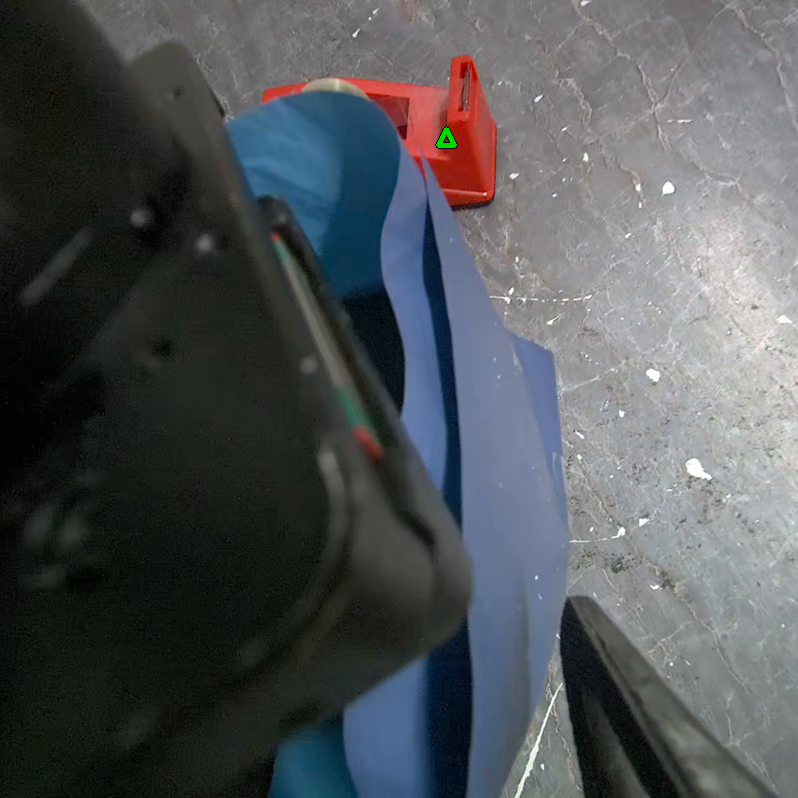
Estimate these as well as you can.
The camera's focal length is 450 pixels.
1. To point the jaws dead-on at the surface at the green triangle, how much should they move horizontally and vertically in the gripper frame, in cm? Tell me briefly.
1.2 centimeters to the right and 9.0 centimeters up, roughly.
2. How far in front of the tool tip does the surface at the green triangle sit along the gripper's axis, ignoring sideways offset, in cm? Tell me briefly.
About 24.0 centimeters, forward only.
